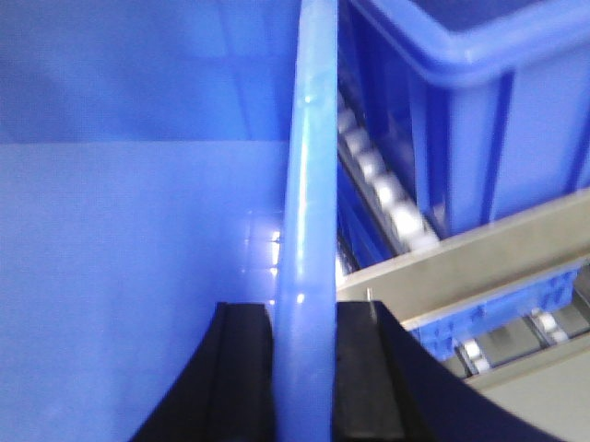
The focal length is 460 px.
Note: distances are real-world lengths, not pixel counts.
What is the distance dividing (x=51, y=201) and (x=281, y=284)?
28.0cm

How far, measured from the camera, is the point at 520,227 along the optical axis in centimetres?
35.4

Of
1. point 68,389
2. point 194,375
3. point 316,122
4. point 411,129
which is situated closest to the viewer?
point 194,375

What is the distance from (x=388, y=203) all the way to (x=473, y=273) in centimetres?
9.2

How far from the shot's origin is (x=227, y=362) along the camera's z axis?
0.089 meters

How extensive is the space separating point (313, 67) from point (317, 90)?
0.034ft

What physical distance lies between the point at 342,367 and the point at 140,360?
0.210 m

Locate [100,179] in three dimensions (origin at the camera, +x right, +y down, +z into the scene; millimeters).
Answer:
(-139, -20, 329)

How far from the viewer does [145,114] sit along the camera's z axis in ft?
1.042

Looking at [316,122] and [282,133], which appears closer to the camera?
[316,122]

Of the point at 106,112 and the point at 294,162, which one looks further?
the point at 106,112

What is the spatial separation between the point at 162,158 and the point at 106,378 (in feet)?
0.476

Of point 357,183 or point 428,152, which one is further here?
point 357,183

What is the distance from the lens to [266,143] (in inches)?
13.20

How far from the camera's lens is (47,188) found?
33.4 cm

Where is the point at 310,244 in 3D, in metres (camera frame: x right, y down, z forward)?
(0.004, 0.009, 0.111)

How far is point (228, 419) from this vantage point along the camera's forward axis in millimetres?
76

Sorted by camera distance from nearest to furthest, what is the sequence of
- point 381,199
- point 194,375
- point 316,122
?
point 194,375 < point 316,122 < point 381,199

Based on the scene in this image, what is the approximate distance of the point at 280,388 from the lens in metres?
0.090

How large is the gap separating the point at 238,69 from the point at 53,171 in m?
0.157

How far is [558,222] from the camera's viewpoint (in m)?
0.358

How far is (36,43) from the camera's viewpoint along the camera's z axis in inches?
12.47

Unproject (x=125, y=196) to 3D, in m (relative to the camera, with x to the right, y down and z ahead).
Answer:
(-0.118, -0.007, 0.319)
